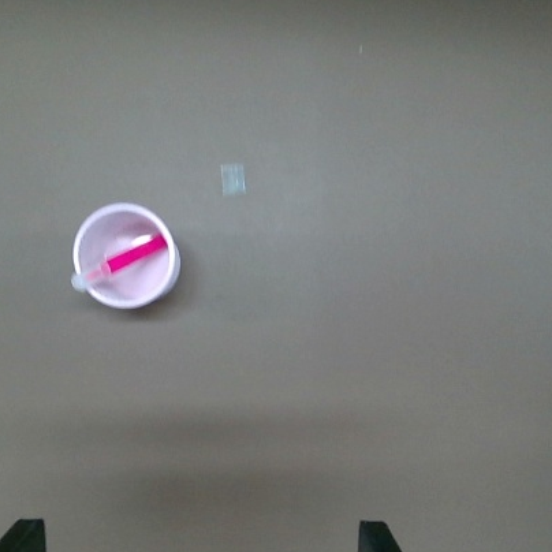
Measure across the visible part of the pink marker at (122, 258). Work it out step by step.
Real span ≈ 10.2 cm
Edge pixels: (72, 285), (163, 237)
Apparent span = √((163 - 72)² + (285 - 237)²) = 103 px
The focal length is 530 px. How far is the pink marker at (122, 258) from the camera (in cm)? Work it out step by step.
Distance = focal length · real span / apparent span = 530 · 10.2 / 103 = 52.5 cm
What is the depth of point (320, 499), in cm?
59.1
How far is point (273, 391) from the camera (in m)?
0.57
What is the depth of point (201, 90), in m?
0.54
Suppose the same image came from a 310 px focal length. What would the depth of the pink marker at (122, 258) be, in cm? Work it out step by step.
Distance = focal length · real span / apparent span = 310 · 10.2 / 103 = 30.7 cm
